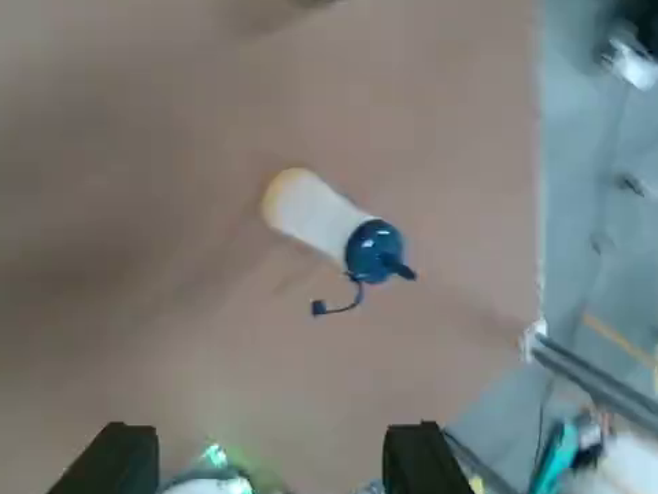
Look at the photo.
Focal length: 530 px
Input: Give a pixel on a bottle, and its distance along the optical axis in cm.
Output: [326, 225], 47 cm
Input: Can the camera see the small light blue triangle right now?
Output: No
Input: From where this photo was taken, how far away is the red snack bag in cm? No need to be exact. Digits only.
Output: No red snack bag in this image
